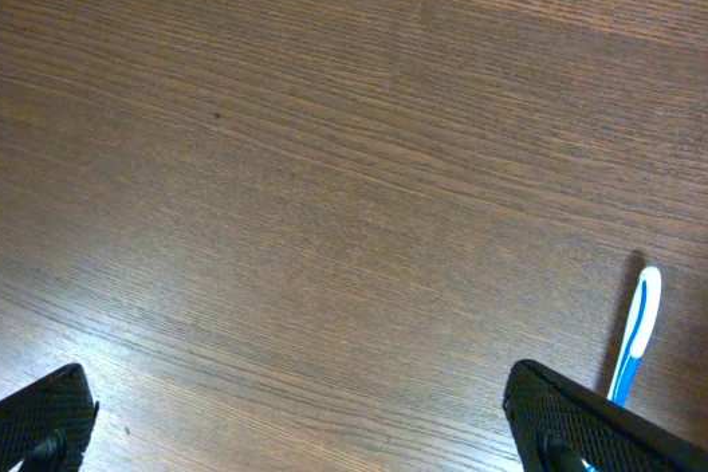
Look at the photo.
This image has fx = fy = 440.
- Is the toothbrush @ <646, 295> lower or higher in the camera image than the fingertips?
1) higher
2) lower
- 1) higher
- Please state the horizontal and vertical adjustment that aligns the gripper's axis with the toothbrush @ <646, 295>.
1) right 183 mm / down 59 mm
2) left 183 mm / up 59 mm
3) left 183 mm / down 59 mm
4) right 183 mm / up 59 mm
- 1) right 183 mm / down 59 mm
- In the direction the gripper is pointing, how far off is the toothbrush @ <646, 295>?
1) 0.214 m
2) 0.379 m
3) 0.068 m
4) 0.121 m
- 4) 0.121 m
